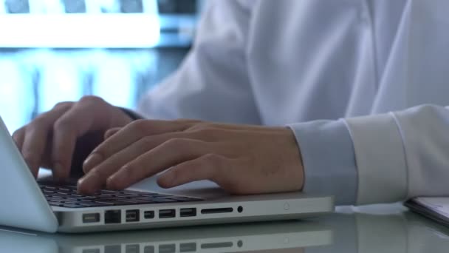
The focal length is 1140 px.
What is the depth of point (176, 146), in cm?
92.9
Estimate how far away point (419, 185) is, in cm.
98.6
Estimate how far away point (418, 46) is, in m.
1.212
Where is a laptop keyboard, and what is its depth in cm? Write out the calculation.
Pixel: (104, 197)
Opposite edges: (43, 194), (201, 200)
Size in the image = √((201 - 43)² + (200 - 194)²) = 158 px
True size ≈ 12.4 cm
Distance from the camera = focal length · true size / size in the image = 1140 · 12.4 / 158 = 89.5 cm
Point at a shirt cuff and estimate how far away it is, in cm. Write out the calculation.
Pixel: (328, 159)
Opposite edges: (313, 121), (345, 204)
Size in the image = √((345 - 313)² + (204 - 121)²) = 89 px
True size ≈ 7.7 cm
Distance from the camera = focal length · true size / size in the image = 1140 · 7.7 / 89 = 98.6 cm
